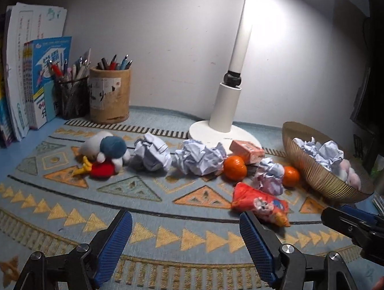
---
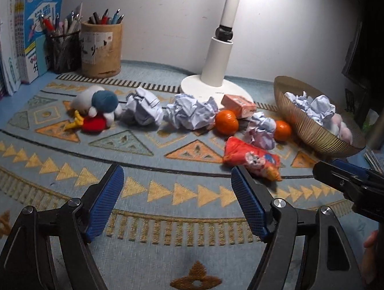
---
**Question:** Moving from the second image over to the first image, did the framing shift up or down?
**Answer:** up

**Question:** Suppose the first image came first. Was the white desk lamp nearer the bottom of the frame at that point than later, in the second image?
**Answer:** yes

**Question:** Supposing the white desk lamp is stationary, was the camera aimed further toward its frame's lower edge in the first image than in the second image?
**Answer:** no

